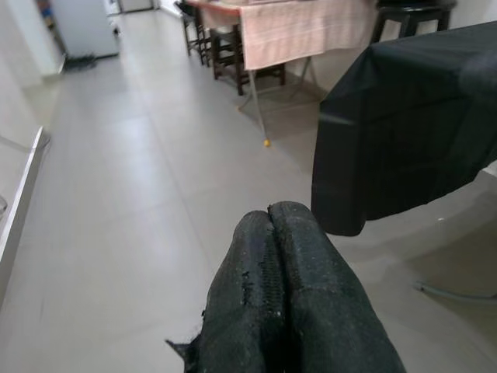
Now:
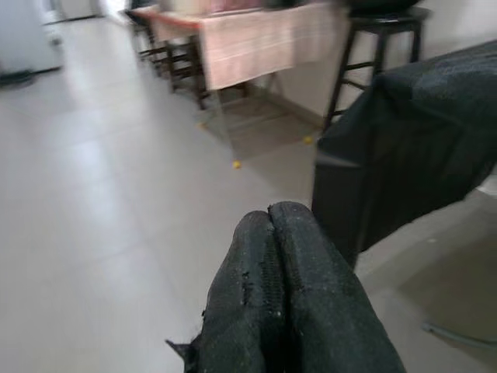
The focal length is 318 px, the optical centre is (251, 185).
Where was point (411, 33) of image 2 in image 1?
[436, 21]
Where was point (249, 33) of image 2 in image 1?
[283, 20]
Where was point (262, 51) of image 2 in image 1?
[295, 37]
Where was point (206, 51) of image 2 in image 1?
[244, 36]
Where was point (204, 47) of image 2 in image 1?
[243, 32]
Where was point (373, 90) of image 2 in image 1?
[364, 57]
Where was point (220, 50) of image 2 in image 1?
[256, 34]
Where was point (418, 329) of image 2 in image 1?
[414, 290]
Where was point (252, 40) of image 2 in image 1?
[286, 26]
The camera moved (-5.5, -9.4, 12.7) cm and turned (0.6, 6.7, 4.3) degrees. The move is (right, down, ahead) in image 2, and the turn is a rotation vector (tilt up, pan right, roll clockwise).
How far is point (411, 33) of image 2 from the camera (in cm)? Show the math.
In image 1: (436, 21)
Lens distortion: small
With the camera's turn undone = (436, 21) rotated by (-0.6, -6.7, -4.3) degrees = (377, 23)
Parallax in x = 377 - 411 = -34 px
Pixels from centre = 377 - 251 = 126 px
Depth = (focal length * move right - pixels from centre * move ahead) / parallax = (318 * (-5.5) - 126 * 12.7) / (-34) = (-1749 - 1600.2) / (-34) = -3349.2 / (-34) = 98.5 cm
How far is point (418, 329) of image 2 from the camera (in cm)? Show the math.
In image 1: (414, 290)
Lens distortion: small
With the camera's turn undone = (414, 290) rotated by (-0.6, -6.7, -4.3) degrees = (377, 278)
Parallax in y = 278 - 329 = -51 px
Pixels from centre = 278 - 185 = 93 px
Depth = (focal length * move down - pixels from centre * move ahead) / parallax = (318 * (-9.4) - 93 * 12.7) / (-51) = (-2989.2 - 1181.1) / (-51) = -4170.3 / (-51) = 81.8 cm
